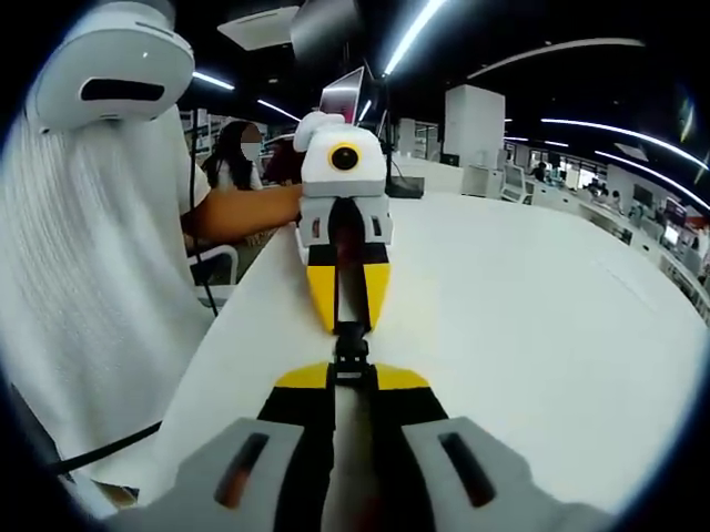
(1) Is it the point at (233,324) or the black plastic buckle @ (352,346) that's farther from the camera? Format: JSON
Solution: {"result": "point at (233,324)"}
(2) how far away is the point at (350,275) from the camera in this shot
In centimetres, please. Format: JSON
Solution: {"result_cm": 23}
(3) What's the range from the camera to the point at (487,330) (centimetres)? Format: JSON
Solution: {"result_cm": 16}
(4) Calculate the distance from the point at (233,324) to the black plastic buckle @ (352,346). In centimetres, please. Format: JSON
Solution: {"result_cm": 10}
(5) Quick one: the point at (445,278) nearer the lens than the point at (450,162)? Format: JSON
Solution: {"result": true}
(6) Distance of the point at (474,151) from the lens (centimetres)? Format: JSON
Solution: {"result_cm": 399}
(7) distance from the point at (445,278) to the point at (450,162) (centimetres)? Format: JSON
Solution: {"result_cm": 522}
